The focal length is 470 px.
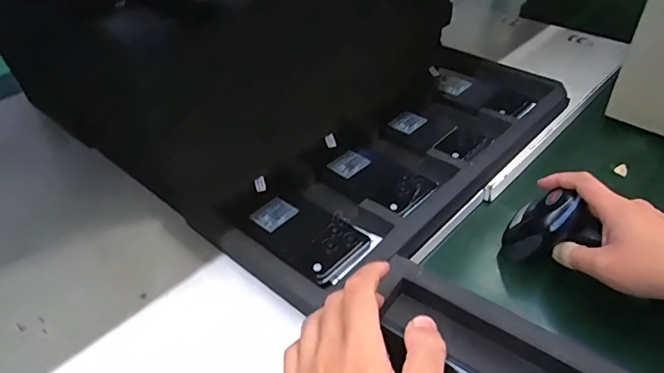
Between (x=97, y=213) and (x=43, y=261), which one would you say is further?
(x=97, y=213)

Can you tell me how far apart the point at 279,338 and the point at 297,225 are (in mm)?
132

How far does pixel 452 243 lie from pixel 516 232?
25.5cm

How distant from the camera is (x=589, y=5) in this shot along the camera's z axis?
0.92 m

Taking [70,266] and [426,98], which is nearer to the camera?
[70,266]

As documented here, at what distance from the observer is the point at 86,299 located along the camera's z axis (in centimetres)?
45.9

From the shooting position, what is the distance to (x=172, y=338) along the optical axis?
0.41 meters

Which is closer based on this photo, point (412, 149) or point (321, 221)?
point (321, 221)

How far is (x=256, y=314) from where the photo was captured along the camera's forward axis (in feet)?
1.35

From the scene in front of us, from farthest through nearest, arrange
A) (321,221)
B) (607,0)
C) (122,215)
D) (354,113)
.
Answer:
(607,0), (354,113), (122,215), (321,221)

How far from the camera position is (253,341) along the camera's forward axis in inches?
15.43

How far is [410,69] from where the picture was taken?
645 mm

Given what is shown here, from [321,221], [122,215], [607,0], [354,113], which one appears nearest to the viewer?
[321,221]

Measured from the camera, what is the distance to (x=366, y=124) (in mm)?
602

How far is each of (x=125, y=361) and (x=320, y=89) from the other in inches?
14.16

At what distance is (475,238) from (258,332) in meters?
0.42

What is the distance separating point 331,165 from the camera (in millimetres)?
558

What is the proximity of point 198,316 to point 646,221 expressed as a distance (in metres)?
0.40

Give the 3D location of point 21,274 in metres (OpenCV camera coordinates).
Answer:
(-0.313, 0.090, 0.490)

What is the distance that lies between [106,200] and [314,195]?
250 millimetres

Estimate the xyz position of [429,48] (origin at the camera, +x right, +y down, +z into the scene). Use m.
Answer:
(0.144, -0.200, 0.695)

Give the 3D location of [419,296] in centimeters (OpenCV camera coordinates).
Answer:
(7.5, 9.5, 39.5)

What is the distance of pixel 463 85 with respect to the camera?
659 millimetres
